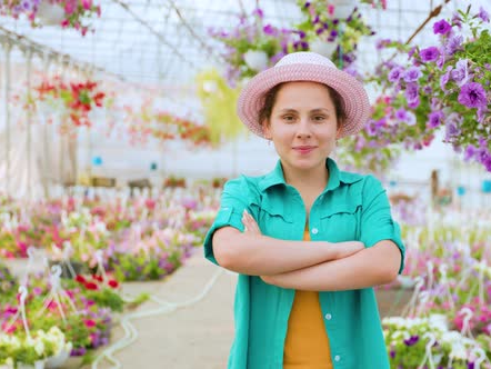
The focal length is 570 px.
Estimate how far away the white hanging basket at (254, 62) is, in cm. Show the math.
Edge pixels: (243, 59), (268, 59)
True size ≈ 16.8 cm
Size in pixels = 268 - 243 = 25 px
Depth = focal length × true size / size in pixels = 570 × 16.8 / 25 = 383.0 cm
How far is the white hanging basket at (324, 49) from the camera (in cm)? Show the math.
Edge pixels: (309, 43), (334, 50)
True size ≈ 15.8 cm
Size in pixels = √((334 - 309)² + (50 - 43)²) = 26 px
Depth = focal length × true size / size in pixels = 570 × 15.8 / 26 = 346.4 cm
